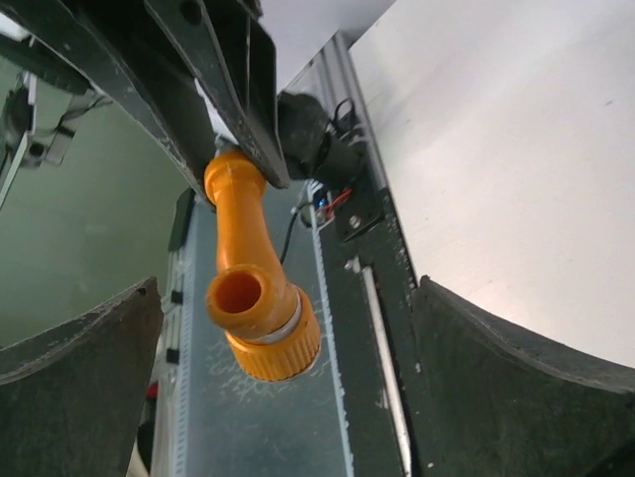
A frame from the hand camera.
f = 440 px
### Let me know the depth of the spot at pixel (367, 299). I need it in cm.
roughly 49.4 cm

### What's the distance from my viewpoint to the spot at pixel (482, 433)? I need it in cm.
roughly 9.7 cm

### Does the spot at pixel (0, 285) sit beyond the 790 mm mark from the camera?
yep

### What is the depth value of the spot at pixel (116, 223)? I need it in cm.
roughly 152.3 cm

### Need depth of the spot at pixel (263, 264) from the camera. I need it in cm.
roughly 14.4 cm

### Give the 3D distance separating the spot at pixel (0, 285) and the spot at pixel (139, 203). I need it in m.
roughly 0.568 m

